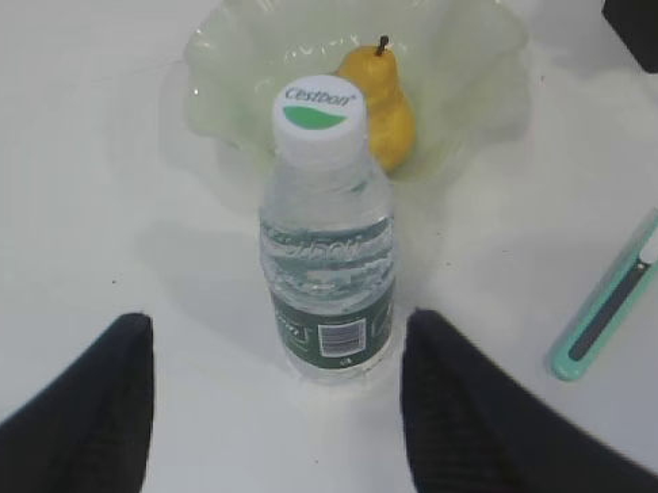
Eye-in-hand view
Prompt: Leaving out the nearer of the yellow pear and the bottle seen at column 328, row 247 to the camera, is the yellow pear the one left?
Response: yes

Prompt: In a y-up frame laid over the photo, is the y component of the offset vector from the yellow pear toward the bottle seen at column 328, row 247 negative or positive?
Response: negative

Prompt: If pixel size alone were used to judge real size, would that method underestimate or overestimate the bottle seen at column 328, row 247 relative to the yellow pear?
Response: overestimate

